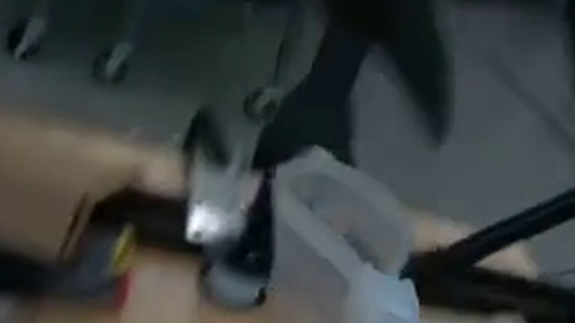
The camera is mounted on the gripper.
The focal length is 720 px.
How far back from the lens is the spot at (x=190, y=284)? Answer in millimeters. I'd estimate 631 millimeters.
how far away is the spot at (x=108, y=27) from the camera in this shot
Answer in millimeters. Roughly 3186 millimeters from the viewpoint.
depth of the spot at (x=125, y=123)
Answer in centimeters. The depth is 248.9 centimeters.
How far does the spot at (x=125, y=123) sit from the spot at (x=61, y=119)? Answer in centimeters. Best guess: 21.4 centimeters.
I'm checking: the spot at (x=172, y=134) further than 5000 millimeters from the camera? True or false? false
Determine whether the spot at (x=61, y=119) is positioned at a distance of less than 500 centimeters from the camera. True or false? true
